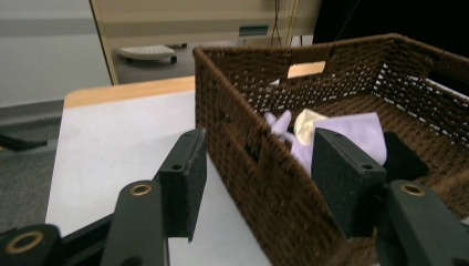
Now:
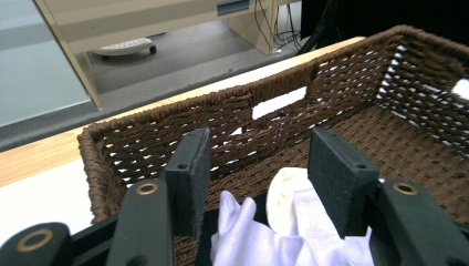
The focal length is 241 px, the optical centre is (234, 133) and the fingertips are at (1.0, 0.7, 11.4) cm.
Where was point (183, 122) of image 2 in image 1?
[247, 62]
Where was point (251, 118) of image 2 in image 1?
[287, 74]
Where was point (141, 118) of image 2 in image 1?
[227, 49]
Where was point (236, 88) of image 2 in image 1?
[282, 47]
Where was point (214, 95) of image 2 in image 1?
[269, 48]
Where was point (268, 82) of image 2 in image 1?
[302, 49]
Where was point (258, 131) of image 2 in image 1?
[289, 85]
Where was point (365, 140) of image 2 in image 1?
[363, 111]
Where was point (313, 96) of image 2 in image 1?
[329, 71]
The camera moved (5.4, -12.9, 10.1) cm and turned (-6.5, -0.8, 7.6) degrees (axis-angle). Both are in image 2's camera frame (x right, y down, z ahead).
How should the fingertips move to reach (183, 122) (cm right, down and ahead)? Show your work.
Same point in image 1: (247, 62)
Lens distortion: small
Without the rotation = (247, 62) rotated by (6.5, 0.8, -7.6) degrees = (239, 30)
Shift in y = 30 - 122 = -92 px
Pixels from centre = 30 - 133 = -103 px
Depth = (focal length * move down - pixels from centre * move ahead) / shift = (241 * (-12.9) - (-103) * 10.1) / (-92) = (-3108.9 - (-1040.3)) / (-92) = -2068.6 / (-92) = 22.5 cm
Right of the camera = (x - centre x) * depth / focal length = (183 - 234) * 22.5 / 241 = -4.8 cm
Down from the camera = (y - centre y) * depth / focal length = (122 - 133) * 22.5 / 241 = -1.0 cm
Offset = (right, down, depth) - fingertips = (-4.8, -1.0, 22.5) - (1.0, 0.7, 11.4) = (-5.8, -1.7, 11.1) cm
Would closing now pinch that exact spot? no
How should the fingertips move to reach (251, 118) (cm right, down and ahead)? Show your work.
Same point in image 1: (287, 74)
Lens distortion: small
Without the rotation = (287, 74) rotated by (6.5, 0.8, -7.6) degrees = (282, 37)
Shift in y = 37 - 118 = -81 px
Pixels from centre = 37 - 133 = -96 px
Depth = (focal length * move down - pixels from centre * move ahead) / shift = (241 * (-12.9) - (-96) * 10.1) / (-81) = (-3108.9 - (-969.6)) / (-81) = -2139.3 / (-81) = 26.4 cm
Right of the camera = (x - centre x) * depth / focal length = (251 - 234) * 26.4 / 241 = 1.9 cm
Down from the camera = (y - centre y) * depth / focal length = (118 - 133) * 26.4 / 241 = -1.6 cm
Offset = (right, down, depth) - fingertips = (1.9, -1.6, 26.4) - (1.0, 0.7, 11.4) = (0.9, -2.3, 15.0) cm
Would closing now pinch that exact spot? no
